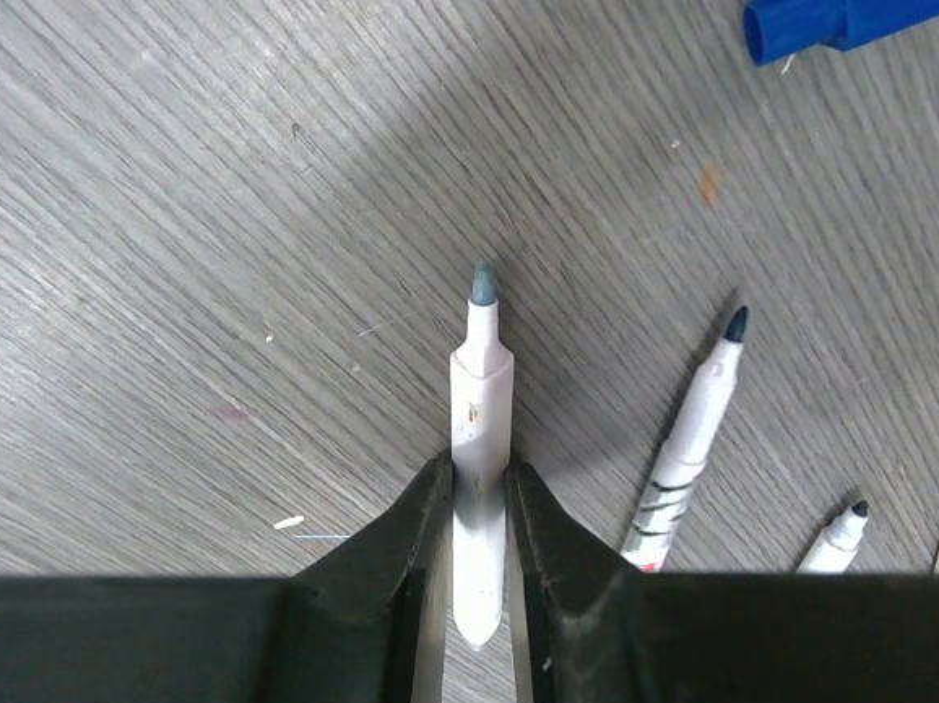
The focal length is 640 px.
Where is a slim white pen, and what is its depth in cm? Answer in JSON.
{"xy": [481, 364], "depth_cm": 12.4}
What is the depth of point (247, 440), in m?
0.145
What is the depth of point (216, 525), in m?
0.161
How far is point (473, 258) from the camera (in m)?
0.119
